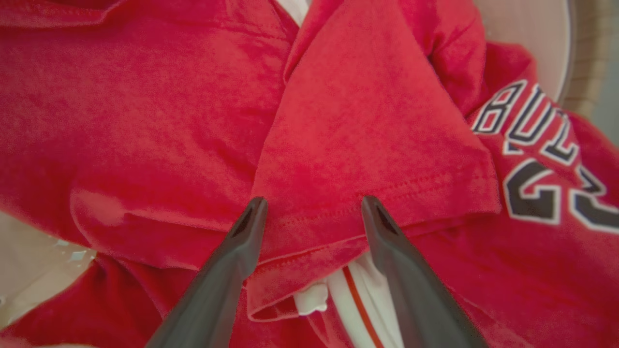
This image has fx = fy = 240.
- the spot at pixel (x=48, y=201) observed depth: 15 centimetres
